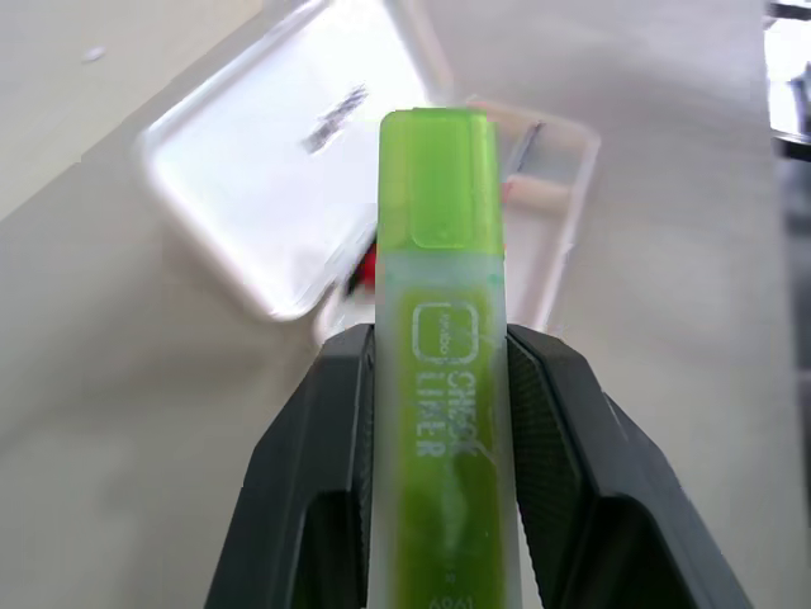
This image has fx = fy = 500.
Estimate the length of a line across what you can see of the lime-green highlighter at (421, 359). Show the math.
Actual size ~ 2.3 cm
Edge pixels: (376, 359), (506, 359)
Apparent size = 506 - 376 = 130 px
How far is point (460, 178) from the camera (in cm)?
9.8
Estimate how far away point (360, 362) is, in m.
0.079
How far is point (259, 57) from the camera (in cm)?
18.5
